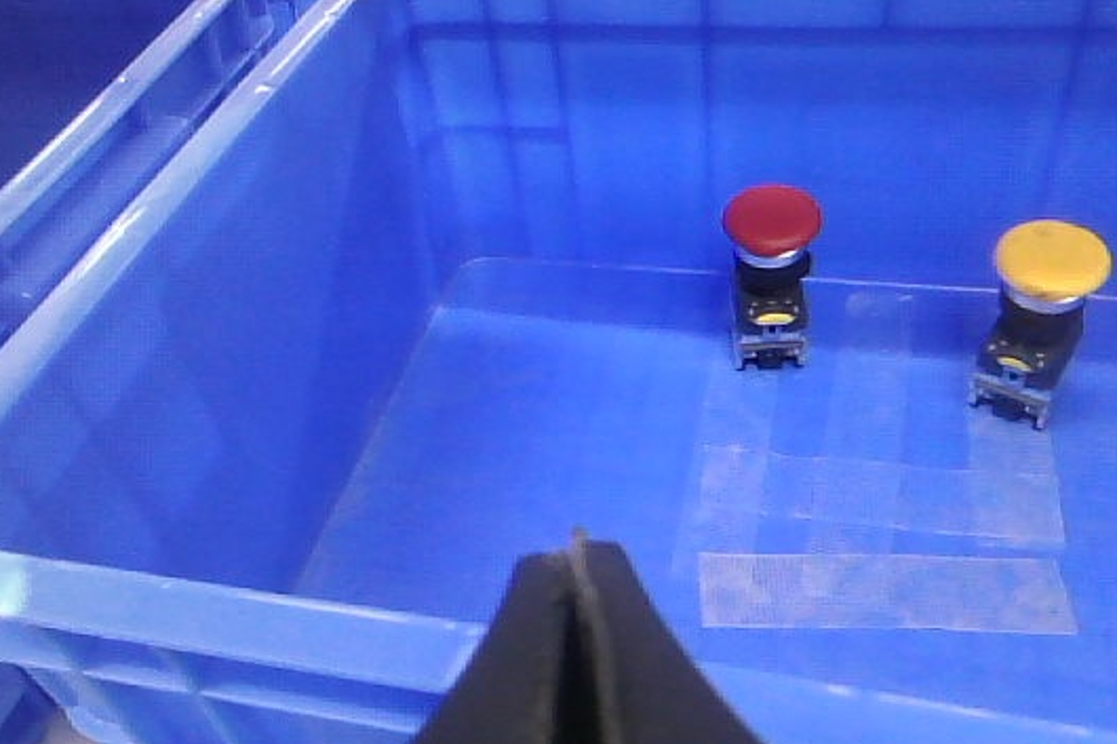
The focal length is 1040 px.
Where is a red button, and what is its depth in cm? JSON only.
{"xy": [772, 220], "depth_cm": 41.2}
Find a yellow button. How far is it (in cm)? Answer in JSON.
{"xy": [1056, 262], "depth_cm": 37.2}
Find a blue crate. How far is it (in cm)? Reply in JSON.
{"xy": [401, 331], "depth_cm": 47.8}
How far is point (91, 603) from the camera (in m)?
0.207
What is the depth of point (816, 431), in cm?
43.2
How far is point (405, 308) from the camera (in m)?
0.482
